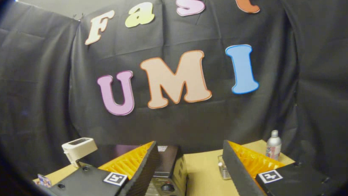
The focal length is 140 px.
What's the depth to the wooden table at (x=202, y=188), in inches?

16.6

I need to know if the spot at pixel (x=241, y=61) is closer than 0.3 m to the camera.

No

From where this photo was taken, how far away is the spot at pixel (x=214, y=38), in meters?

0.686

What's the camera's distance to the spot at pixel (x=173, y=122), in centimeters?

78.0

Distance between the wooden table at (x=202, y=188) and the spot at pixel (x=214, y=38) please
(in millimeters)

844

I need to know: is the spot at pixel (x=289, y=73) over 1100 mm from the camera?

No

